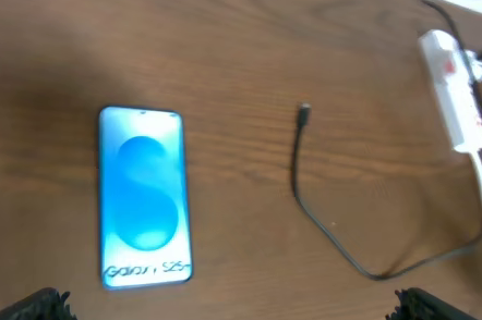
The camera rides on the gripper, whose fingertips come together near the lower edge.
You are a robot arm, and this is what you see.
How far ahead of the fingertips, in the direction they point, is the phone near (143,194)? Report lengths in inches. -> The approach-axis offset between the TCP and the phone near (143,194) is 7.6 inches.
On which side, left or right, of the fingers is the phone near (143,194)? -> The lateral correction needed for the phone near (143,194) is to the left.
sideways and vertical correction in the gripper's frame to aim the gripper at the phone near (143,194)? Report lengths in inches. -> To center the phone near (143,194) on the tool axis, the gripper moves 2.8 inches left and 2.6 inches down.
